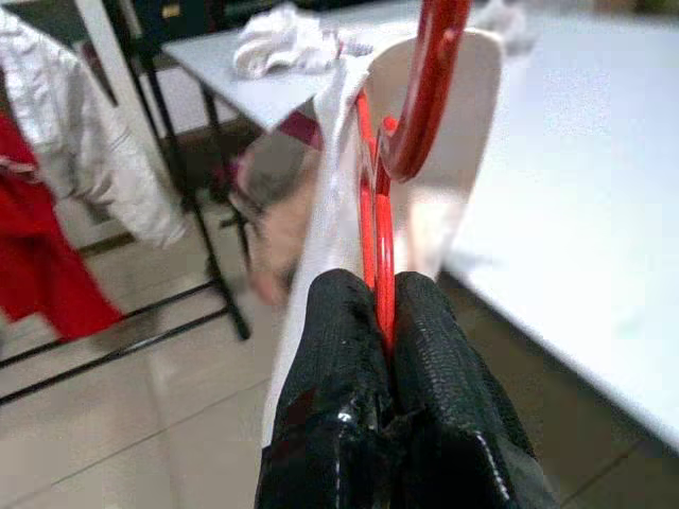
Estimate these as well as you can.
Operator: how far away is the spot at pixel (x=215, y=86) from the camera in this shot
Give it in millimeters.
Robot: 608 mm or so.
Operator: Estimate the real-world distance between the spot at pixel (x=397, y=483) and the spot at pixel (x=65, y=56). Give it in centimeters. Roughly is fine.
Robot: They're about 90 cm apart.
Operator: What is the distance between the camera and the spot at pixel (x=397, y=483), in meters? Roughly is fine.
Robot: Roughly 0.06 m.
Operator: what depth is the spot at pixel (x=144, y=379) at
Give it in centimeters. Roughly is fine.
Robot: The depth is 107 cm.
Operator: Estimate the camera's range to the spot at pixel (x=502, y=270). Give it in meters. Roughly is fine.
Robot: Roughly 0.24 m.
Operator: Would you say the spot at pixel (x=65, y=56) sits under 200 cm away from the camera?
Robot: Yep.
